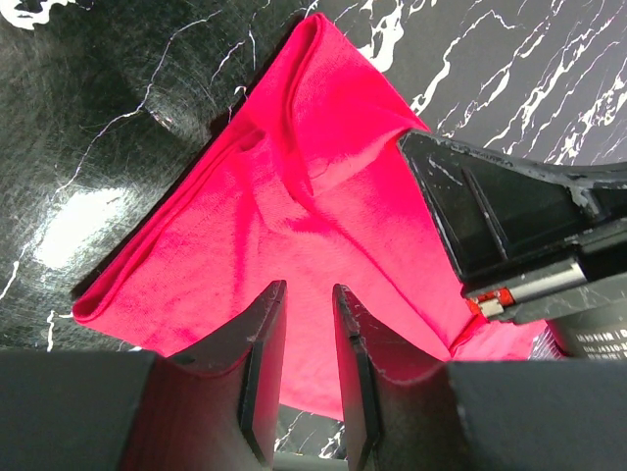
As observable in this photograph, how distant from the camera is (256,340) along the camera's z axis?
0.282ft

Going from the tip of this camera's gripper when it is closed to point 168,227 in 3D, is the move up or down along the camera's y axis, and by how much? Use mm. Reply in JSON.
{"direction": "up", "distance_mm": 25}

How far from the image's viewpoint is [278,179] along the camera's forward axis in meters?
0.214

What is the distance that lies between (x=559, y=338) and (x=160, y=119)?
0.216 metres

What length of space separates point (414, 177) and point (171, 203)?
0.413ft

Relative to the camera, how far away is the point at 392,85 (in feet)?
0.794

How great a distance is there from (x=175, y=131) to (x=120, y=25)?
4.8cm

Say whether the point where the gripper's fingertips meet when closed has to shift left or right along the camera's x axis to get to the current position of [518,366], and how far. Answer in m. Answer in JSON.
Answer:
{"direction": "right", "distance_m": 0.020}

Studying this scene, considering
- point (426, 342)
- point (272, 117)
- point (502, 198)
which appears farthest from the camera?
point (426, 342)

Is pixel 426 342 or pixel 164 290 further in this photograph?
pixel 426 342

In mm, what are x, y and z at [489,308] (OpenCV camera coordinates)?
(79, 32, 173)

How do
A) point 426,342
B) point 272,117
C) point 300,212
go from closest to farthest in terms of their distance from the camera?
point 272,117 → point 300,212 → point 426,342

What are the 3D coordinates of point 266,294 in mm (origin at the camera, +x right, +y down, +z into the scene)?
(-15, 18, 123)

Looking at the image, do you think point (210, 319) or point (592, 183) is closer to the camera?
point (592, 183)

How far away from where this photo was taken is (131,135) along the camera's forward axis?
17.4cm

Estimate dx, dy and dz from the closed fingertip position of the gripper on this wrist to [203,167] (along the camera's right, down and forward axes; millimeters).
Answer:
(-56, -56, 48)

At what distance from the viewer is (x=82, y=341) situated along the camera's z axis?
0.205 metres

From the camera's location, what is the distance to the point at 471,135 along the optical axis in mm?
307

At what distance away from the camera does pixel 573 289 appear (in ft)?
0.506

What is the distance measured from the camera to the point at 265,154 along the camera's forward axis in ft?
0.649

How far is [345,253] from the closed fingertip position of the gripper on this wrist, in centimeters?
13.3

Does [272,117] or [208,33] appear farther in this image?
[272,117]

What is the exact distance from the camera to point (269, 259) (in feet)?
0.812

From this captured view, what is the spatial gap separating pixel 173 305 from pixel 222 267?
0.035 m

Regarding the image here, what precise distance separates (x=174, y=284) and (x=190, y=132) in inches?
3.29

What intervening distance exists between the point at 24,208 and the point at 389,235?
0.234 m

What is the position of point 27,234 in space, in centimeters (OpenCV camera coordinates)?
(-12.8, -0.2, 16.9)
